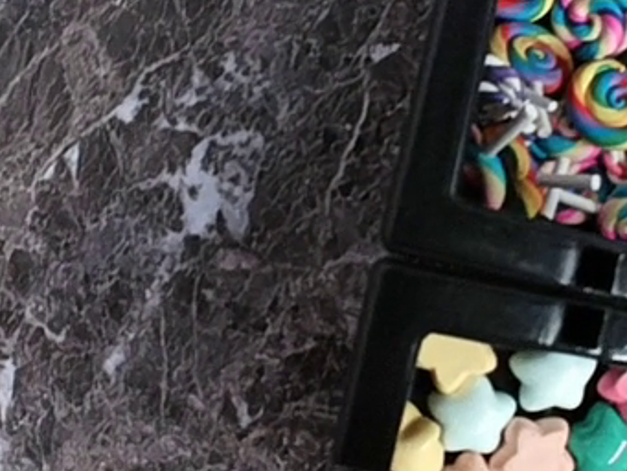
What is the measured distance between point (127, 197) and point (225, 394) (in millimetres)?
63

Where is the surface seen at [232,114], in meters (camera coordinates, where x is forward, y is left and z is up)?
(0.176, 0.023, 0.034)

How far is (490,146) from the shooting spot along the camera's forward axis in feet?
0.474

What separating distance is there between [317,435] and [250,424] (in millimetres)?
19

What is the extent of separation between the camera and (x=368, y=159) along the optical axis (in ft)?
0.572

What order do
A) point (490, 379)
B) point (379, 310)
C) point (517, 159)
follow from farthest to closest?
point (490, 379), point (517, 159), point (379, 310)

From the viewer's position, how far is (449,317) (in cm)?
9.6

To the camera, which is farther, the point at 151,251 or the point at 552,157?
the point at 151,251

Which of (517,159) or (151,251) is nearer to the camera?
(517,159)

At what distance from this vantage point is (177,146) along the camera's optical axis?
0.178m

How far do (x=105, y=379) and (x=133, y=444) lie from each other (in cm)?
2.1

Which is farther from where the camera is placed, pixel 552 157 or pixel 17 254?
pixel 17 254

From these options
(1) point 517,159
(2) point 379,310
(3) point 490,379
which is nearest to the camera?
(2) point 379,310

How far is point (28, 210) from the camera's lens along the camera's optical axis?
0.594 ft

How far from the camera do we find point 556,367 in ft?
0.523

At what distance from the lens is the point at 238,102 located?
17.6cm

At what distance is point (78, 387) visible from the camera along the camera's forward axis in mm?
181

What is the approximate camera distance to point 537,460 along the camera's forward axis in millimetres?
158

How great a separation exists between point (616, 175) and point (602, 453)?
3.11 inches

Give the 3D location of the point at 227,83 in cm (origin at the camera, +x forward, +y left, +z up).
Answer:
(17.6, 2.5, 4.3)

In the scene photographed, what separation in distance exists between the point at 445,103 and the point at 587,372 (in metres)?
0.103

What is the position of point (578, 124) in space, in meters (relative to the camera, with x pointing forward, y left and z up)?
(0.151, -0.068, 0.028)

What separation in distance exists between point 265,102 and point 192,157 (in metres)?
0.026
